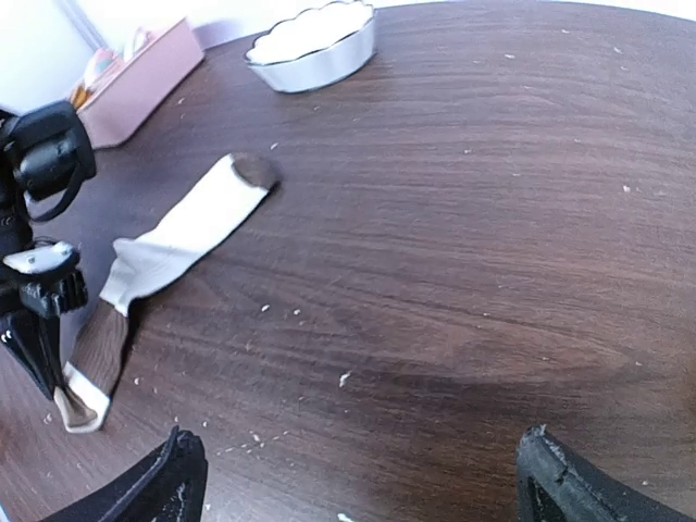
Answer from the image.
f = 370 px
lateral delta fingertips to the tan sock located at x=150, y=261
Give it in centimetres. Roughly is fine. Digits only. Use signs: + is right.
=> -16
In the direction the gripper is pointing, how far off is the tan sock located at x=150, y=261 (centimetres)? Roughly is fine. Digits only.
=> 18
